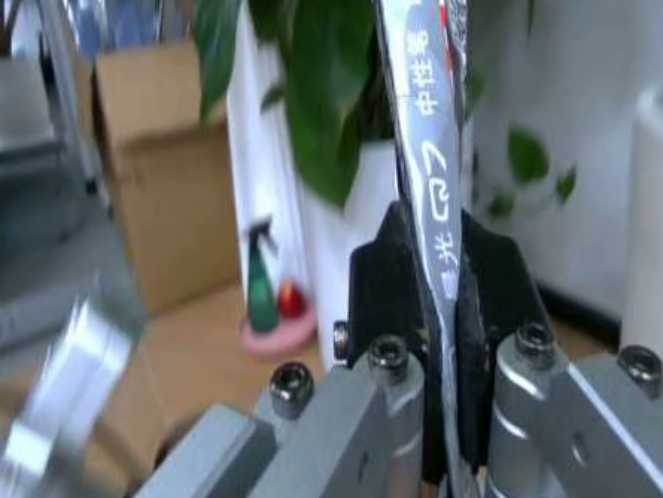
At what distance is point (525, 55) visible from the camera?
109.7cm

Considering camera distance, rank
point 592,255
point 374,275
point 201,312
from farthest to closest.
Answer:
point 201,312 → point 592,255 → point 374,275

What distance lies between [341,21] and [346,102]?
93 millimetres

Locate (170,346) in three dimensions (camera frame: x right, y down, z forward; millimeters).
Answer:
(-413, 188, 1296)

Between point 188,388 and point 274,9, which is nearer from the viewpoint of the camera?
point 274,9

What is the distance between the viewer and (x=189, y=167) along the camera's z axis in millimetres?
1374

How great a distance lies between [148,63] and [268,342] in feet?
2.049

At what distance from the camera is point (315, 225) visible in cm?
97.8

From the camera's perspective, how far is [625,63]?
34.76 inches

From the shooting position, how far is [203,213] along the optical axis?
1423mm

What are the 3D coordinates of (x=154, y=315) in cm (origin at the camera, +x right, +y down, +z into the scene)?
(-49.9, 14.0, 142.1)

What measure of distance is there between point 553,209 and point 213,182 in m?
0.921

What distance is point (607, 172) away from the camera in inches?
37.81

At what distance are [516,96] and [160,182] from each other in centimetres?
94.8

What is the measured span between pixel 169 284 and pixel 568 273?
3.511ft

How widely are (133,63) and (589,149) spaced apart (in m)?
1.116

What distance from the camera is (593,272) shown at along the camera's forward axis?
103.3 cm

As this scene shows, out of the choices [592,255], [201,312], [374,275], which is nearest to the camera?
[374,275]

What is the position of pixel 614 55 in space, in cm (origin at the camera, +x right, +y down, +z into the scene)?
(56.3, -28.7, 89.9)

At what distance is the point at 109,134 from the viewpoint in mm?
1245

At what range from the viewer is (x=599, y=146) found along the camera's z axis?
0.964 m
